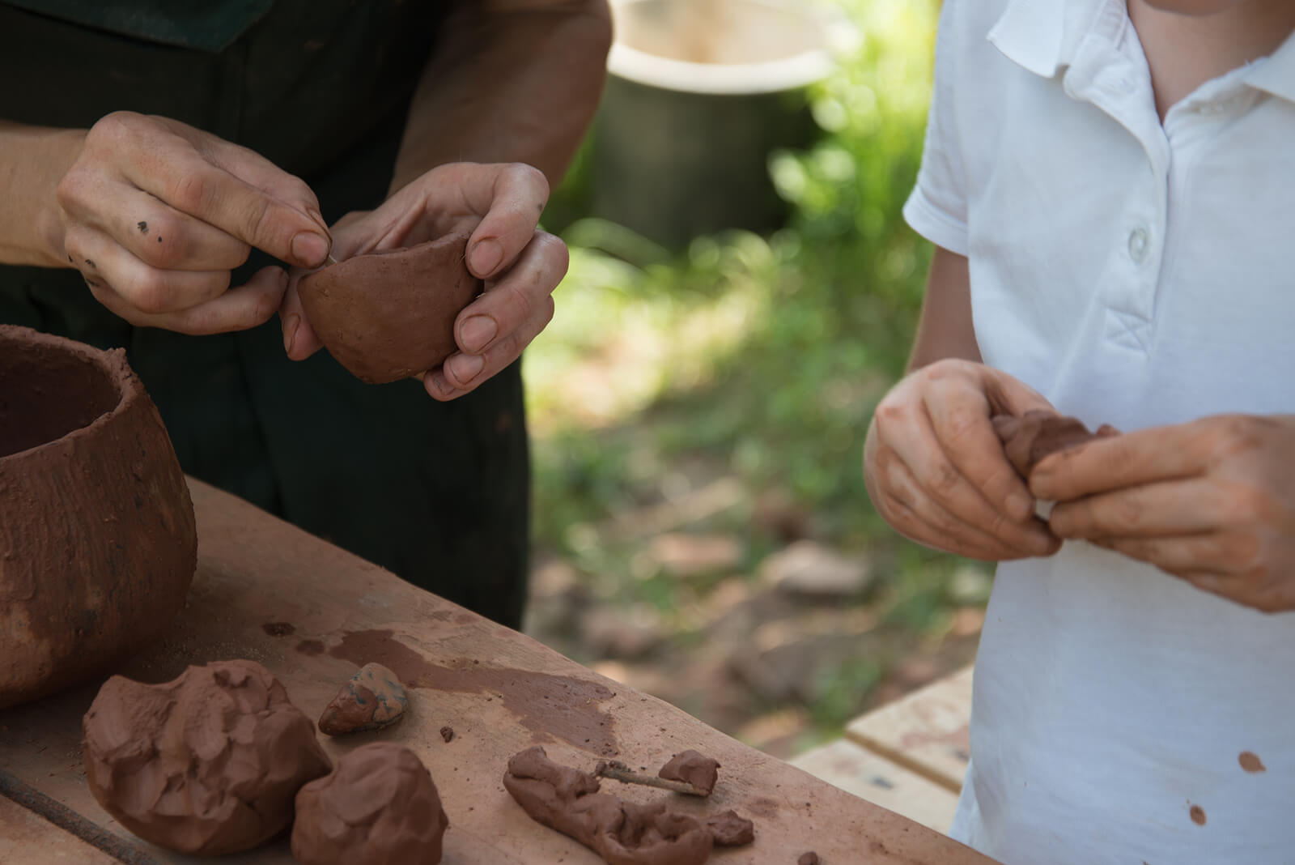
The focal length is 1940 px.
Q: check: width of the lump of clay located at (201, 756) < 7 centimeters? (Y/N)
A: N.
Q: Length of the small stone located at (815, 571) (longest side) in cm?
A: 11 centimeters.
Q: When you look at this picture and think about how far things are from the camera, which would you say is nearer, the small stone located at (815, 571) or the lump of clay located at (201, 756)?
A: The lump of clay.
